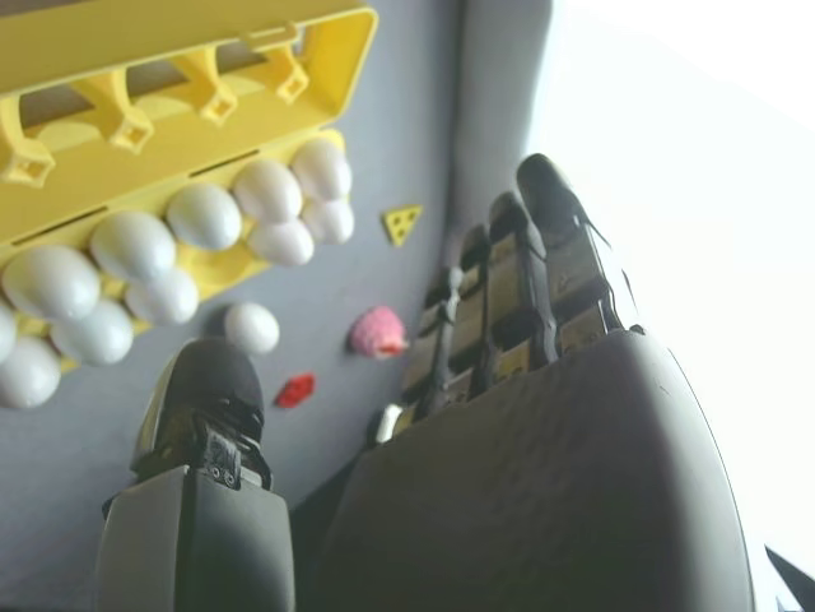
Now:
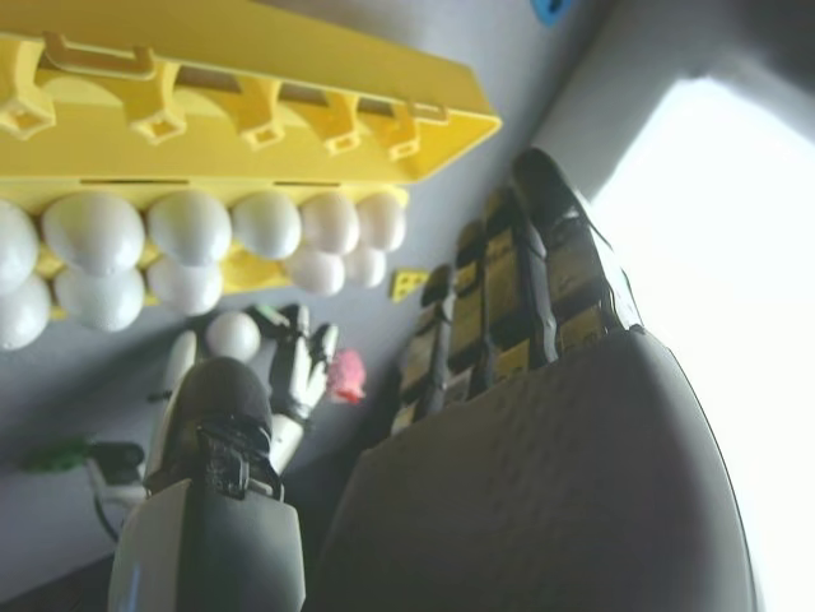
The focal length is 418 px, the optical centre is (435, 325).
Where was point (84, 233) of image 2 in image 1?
[38, 289]
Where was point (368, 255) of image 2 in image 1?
[327, 210]
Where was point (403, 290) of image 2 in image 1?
[400, 230]
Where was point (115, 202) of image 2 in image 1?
[53, 250]
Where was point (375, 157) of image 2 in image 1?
[277, 107]
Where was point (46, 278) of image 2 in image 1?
[42, 336]
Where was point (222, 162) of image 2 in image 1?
[128, 177]
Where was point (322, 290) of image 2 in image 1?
[294, 261]
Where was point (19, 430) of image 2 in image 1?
[117, 463]
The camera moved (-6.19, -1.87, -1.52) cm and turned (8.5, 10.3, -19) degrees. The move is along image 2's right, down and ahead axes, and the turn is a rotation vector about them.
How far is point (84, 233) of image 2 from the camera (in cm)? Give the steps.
Same point in image 1: (38, 289)
Lens distortion: small
Without the rotation = (38, 289) rotated by (-8.5, -10.3, 19) degrees = (-87, 184)
Shift in x = -87 − 84 = -171 px
Pixels from centre = -87 − 435 = -522 px
Depth = (focal length × move right − pixels from centre × move ahead) ÷ shift = (418 × (-6.19) − (-522) × (-1.52)) ÷ (-171) = (-2587.42 − 793.44) ÷ (-171) = -3380.86 ÷ (-171) = 19.8 cm
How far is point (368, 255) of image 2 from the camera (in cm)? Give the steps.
Same point in image 1: (327, 210)
Lens distortion: small
Without the rotation = (327, 210) rotated by (-8.5, -10.3, 19) degrees = (284, 228)
Shift in x = 284 − 368 = -84 px
Pixels from centre = 284 − 435 = -151 px
Depth = (focal length × move right − pixels from centre × move ahead) ÷ shift = (418 × (-6.19) − (-151) × (-1.52)) ÷ (-84) = (-2587.42 − 229.52) ÷ (-84) = -2816.94 ÷ (-84) = 33.5 cm
